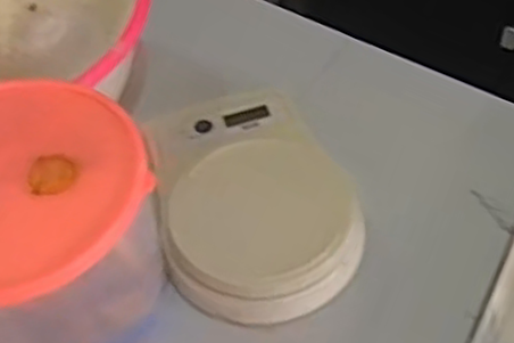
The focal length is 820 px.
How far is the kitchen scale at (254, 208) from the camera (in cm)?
59.2
